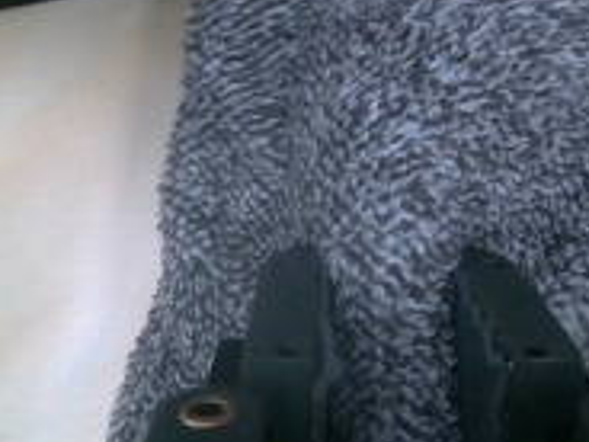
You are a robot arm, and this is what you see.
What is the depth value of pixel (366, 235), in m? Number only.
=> 0.093
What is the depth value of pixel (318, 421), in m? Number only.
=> 0.075
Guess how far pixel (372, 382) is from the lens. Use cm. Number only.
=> 8.7
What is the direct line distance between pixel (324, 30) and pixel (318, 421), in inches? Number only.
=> 2.5
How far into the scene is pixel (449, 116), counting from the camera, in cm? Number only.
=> 9.7
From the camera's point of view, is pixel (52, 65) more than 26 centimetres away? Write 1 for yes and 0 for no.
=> 0
